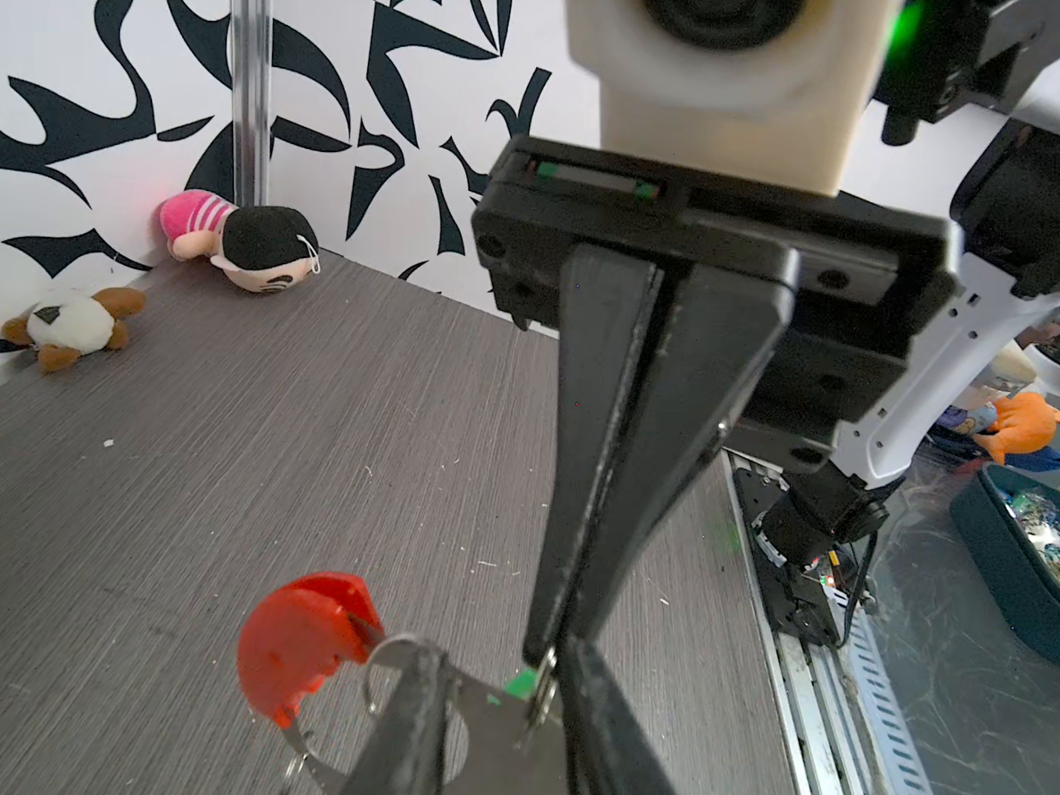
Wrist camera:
- Reading across the image the way English is read, which one comes earlier, the brown-and-white plush located at <71, 326> or the pink-and-black plush doll located at <258, 242>?
Options: the brown-and-white plush | the pink-and-black plush doll
- the brown-and-white plush
- Is the x-value of the pink-and-black plush doll located at <258, 242> larger than that of the brown-and-white plush located at <71, 326> in the image?
Options: no | yes
- yes
- Is the teal bin located at <1047, 619> more or less of a hazard to an arm working on the left side of the view than to one on the right?
Options: less | more
- less
